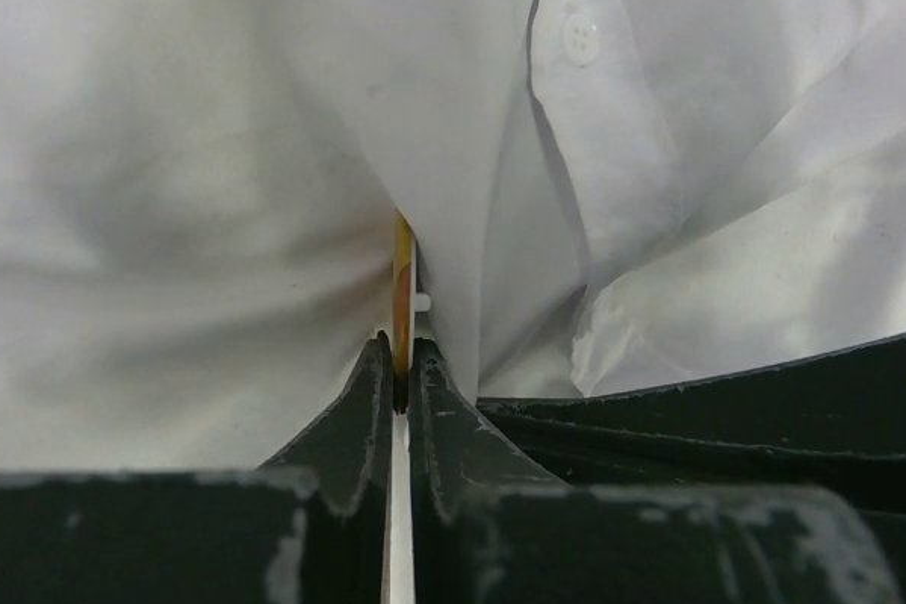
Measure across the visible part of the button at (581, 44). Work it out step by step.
Actual span: about 1.1 cm
Endpoints: (581, 12), (581, 65)
Span in the image = 65 - 12 = 53 px
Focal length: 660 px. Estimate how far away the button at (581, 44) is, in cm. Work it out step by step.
Depth = focal length * actual span / span in the image = 660 * 1.1 / 53 = 13.7 cm
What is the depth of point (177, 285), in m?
0.14
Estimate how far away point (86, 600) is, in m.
0.03
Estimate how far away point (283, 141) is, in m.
0.13
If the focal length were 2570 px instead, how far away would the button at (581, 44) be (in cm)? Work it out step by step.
Depth = focal length * actual span / span in the image = 2570 * 1.1 / 53 = 53.3 cm
